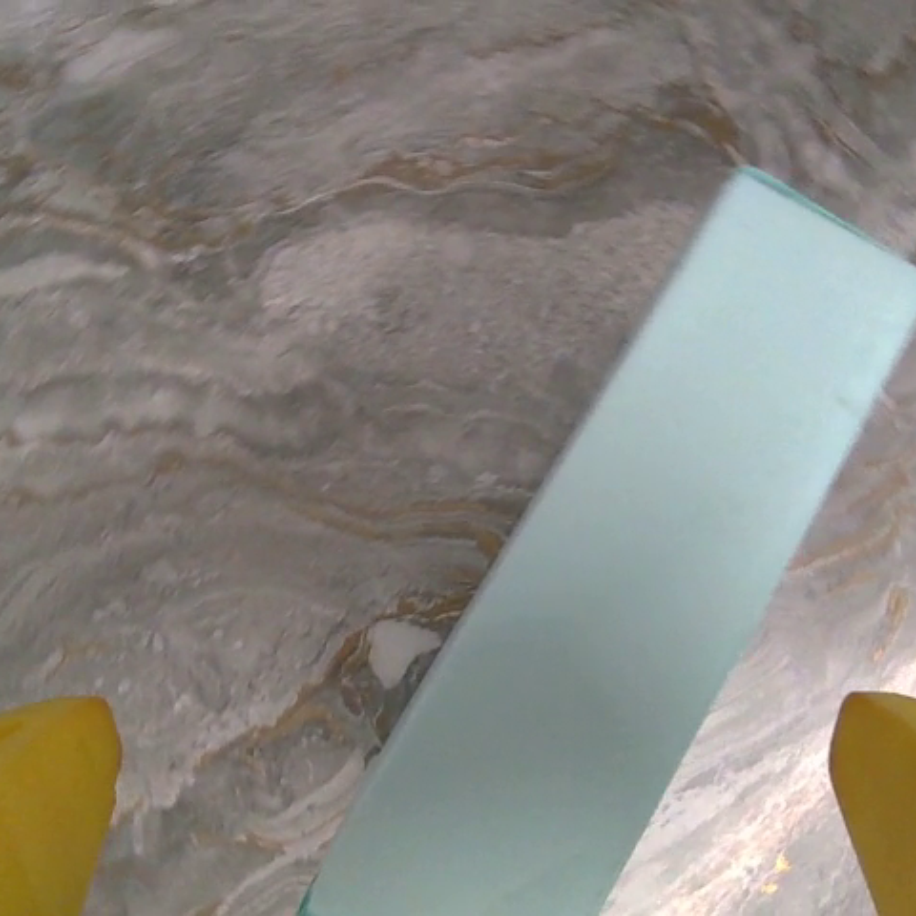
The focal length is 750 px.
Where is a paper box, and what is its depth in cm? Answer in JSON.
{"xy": [661, 556], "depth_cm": 12.8}
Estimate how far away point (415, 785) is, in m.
0.12
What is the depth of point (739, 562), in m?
0.13
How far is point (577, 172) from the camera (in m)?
0.25
